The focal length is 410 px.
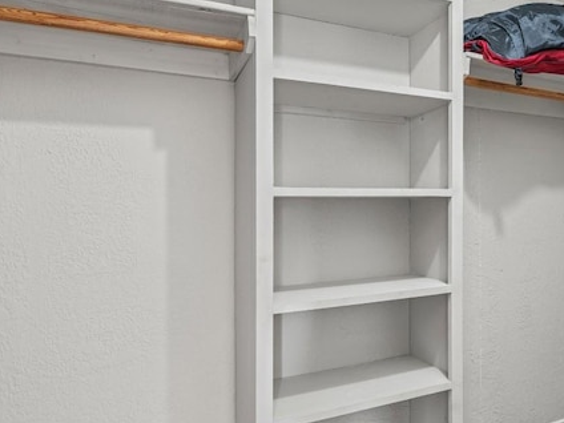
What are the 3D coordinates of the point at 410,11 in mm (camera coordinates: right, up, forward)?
(449, 694, 1423)

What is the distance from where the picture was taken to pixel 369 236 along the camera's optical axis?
63.0 inches

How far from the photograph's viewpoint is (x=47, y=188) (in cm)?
126

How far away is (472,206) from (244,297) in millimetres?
1128

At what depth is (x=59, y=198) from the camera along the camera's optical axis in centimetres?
127

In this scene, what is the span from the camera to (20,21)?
1.09 m

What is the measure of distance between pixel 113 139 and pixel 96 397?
787mm

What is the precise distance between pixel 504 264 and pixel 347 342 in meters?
0.87

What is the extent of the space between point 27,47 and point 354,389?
1414mm

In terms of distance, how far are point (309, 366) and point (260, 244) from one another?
2.03 feet

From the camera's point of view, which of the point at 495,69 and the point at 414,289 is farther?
the point at 495,69

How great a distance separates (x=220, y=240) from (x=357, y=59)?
86cm

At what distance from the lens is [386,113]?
1586 millimetres

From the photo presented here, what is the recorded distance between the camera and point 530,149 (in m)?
1.91

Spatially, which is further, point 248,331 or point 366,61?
point 366,61

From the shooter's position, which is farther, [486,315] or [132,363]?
[486,315]

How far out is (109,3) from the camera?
1173mm

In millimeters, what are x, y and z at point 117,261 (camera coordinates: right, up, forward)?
(-502, -155, 1315)

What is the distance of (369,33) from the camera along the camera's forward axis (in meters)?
1.59

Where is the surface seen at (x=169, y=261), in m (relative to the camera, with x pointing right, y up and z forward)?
(-0.36, -0.16, 1.36)

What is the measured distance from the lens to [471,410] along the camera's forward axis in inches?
69.5
